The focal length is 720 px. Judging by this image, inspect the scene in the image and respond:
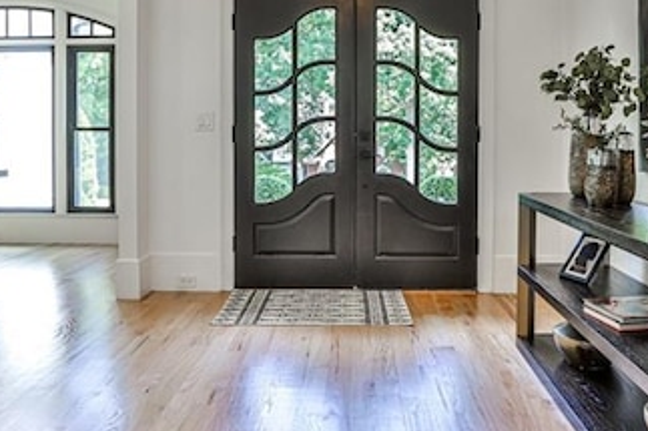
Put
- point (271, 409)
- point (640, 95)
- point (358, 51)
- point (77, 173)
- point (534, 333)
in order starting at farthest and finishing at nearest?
point (77, 173) → point (358, 51) → point (534, 333) → point (271, 409) → point (640, 95)

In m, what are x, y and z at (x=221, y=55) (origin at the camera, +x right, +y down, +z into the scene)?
(-0.67, -1.06, 4.65)

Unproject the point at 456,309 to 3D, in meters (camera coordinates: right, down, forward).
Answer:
(0.79, 0.55, 4.32)

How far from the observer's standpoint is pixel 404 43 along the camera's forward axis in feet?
15.1

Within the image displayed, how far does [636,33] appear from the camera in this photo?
316 centimetres

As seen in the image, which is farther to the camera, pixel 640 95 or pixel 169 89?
pixel 169 89

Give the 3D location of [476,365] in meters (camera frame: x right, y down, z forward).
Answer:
(0.69, 0.67, 3.33)

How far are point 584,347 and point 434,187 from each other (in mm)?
2001

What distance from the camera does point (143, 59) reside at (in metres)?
4.55

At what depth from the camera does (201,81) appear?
4685 millimetres

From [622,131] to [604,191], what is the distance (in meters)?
0.24

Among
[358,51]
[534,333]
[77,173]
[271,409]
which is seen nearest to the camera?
[271,409]

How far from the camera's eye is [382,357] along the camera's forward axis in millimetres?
3451

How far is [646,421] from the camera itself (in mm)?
2284

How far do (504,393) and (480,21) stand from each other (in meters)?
2.55

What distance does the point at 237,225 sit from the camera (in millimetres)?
4825

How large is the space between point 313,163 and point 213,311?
1.16m

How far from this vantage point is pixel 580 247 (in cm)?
312

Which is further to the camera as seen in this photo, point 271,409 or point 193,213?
point 193,213

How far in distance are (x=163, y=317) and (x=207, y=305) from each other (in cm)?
33

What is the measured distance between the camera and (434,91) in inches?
182

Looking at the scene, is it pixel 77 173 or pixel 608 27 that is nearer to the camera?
pixel 608 27

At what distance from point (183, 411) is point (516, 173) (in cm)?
275
